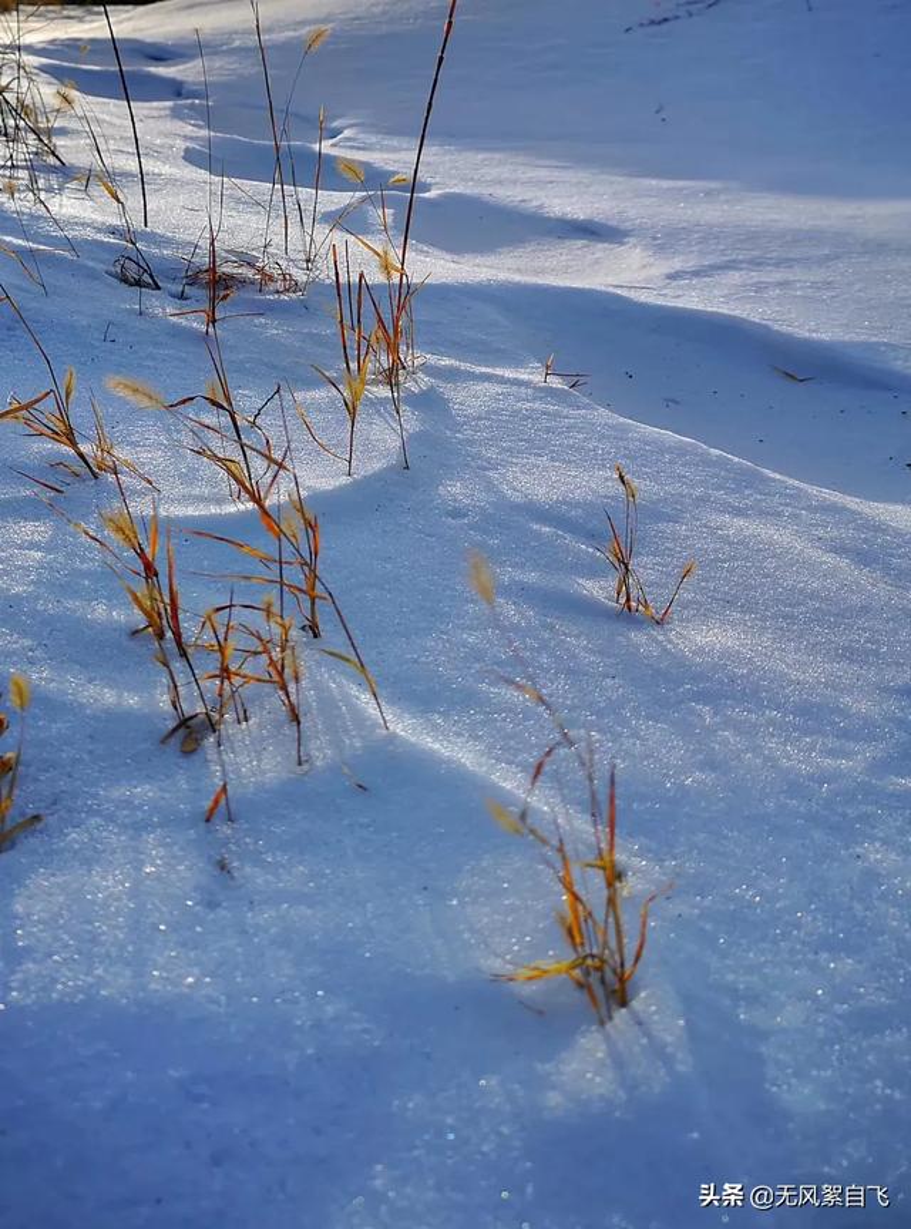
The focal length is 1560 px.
<question>Quick one: depth of the grass clump at <574, 850>? (Unit: cm) A rough figure will do.</question>
<answer>95 cm</answer>
<question>camera to the spot at pixel <564, 664> distance pls
(Unit: cm) A rough figure will do.</question>
<answer>111 cm</answer>
<question>If I'm looking through this camera, how far away is the spot at pixel <826, 711>? (Unit: cm) A rough figure will do.</question>
<answer>109 cm</answer>
<question>Is the spot at pixel <608, 742> nearer than 300 cm to the camera or not? Write 1 for yes and 0 for no.</question>
<answer>1</answer>
<question>From the camera, how far is the spot at pixel <696, 832>? (Unit: cm) A rough figure will do.</question>
<answer>97 cm</answer>
<question>How far apart are the grass clump at <574, 850> and the spot at pixel <608, 742> in real space, point to point? (Unit: cm) A rough figure will do.</question>
<answer>11 cm</answer>
